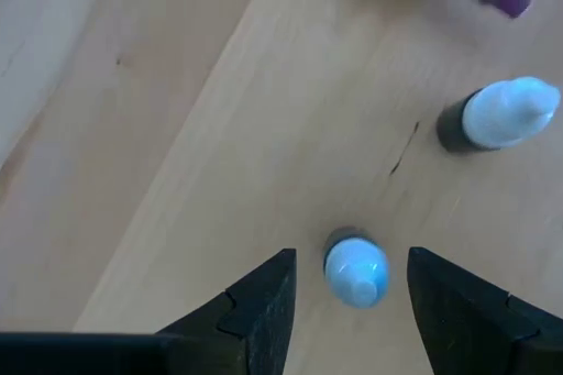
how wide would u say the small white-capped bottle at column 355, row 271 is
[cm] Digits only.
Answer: 1.8
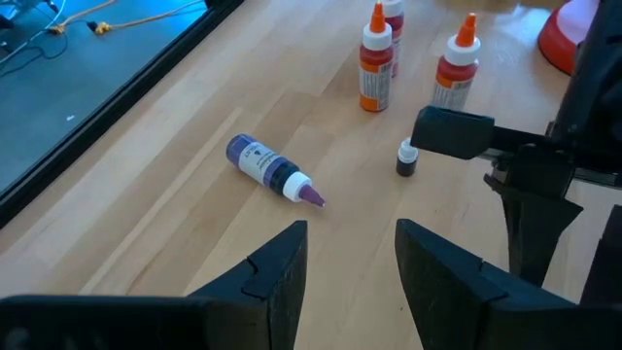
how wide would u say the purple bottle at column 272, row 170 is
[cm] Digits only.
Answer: 3.4
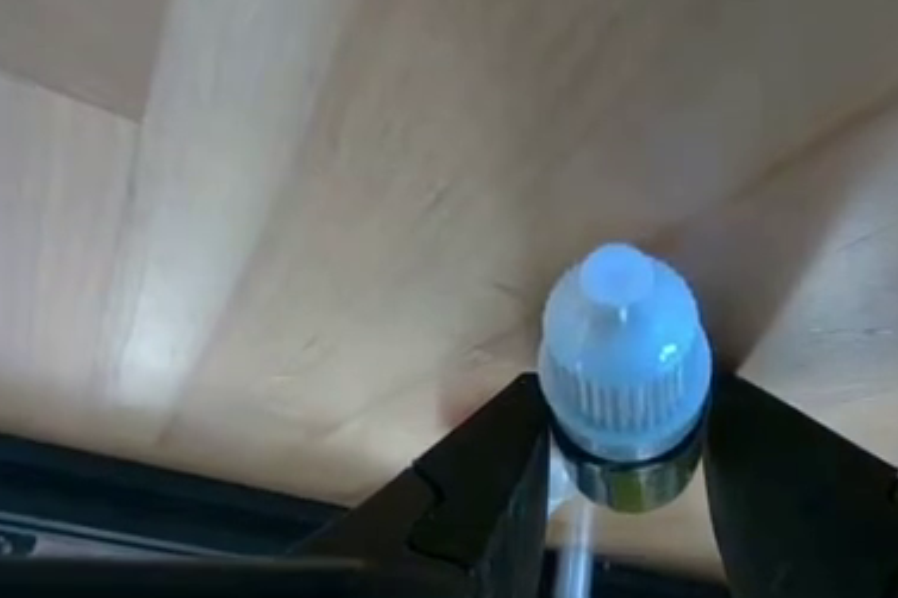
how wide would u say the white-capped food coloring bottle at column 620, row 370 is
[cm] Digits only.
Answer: 1.9
